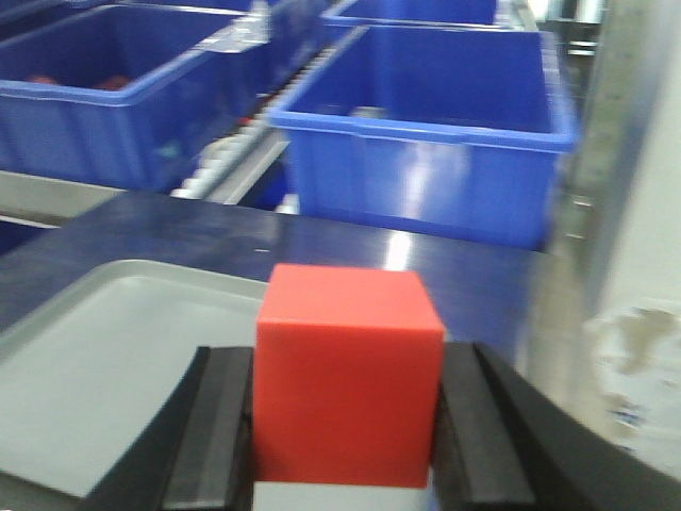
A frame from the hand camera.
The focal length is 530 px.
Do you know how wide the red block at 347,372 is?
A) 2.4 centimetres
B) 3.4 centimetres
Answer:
B
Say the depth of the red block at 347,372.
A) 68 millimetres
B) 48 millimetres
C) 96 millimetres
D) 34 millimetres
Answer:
C
